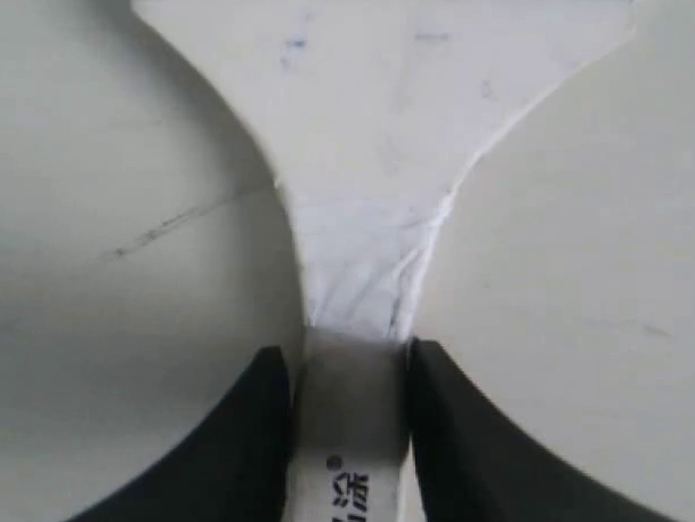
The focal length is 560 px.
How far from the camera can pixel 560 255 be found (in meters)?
0.12

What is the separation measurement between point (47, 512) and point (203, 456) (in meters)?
0.09

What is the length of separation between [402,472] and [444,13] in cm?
8.4

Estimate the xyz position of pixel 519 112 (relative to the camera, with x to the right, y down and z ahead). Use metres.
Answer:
(0.031, -0.027, 0.100)

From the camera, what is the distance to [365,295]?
0.352 feet

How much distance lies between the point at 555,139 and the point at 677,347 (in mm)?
50

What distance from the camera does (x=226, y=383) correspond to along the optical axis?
0.13m

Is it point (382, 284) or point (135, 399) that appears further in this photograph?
point (135, 399)

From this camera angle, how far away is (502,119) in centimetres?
10.1

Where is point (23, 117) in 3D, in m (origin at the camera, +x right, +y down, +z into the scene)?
(-0.072, -0.032, 0.125)

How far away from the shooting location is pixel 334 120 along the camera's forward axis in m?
0.10

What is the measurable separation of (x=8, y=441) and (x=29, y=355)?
2.3 centimetres

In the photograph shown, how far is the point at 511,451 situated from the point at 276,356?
49 mm

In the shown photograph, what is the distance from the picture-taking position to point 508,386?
0.409 feet

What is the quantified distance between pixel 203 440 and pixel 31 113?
8.7 cm

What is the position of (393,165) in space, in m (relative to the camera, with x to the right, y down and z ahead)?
(0.008, -0.018, 0.104)

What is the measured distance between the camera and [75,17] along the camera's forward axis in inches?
4.68

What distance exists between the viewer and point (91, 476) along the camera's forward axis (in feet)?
0.46

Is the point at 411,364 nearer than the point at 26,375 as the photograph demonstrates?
Yes

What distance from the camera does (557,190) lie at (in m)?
0.12
